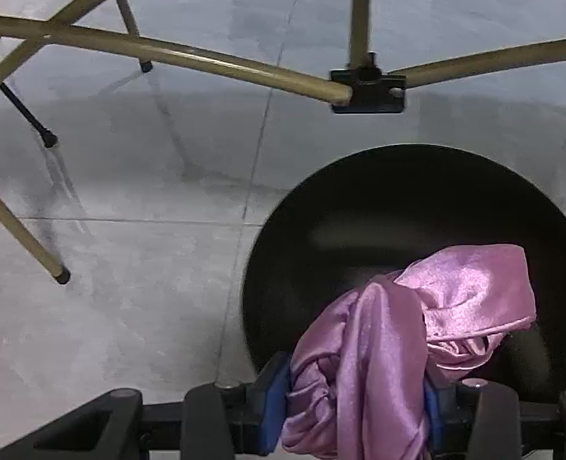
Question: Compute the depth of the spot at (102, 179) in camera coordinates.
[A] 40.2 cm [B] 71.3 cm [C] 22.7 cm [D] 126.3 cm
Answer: [B]

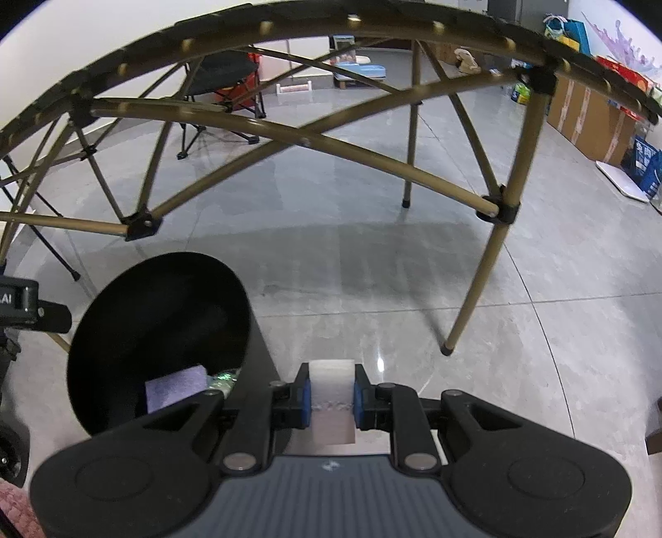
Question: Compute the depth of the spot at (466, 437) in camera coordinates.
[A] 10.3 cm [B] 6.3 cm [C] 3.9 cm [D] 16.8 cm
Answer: [B]

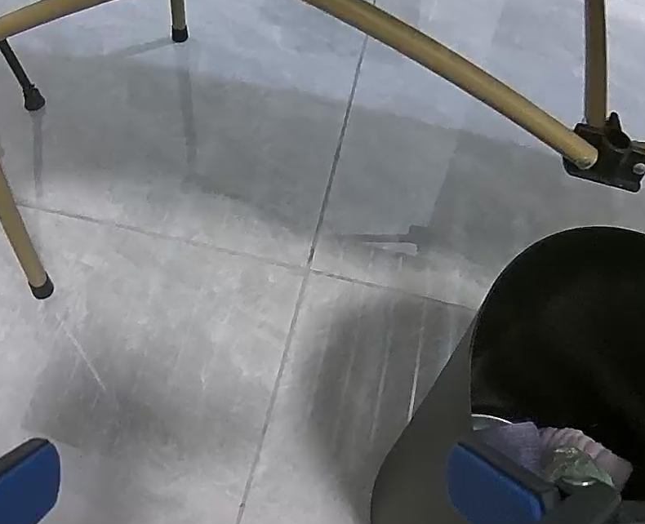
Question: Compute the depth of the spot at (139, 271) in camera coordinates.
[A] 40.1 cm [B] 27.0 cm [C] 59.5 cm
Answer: [C]

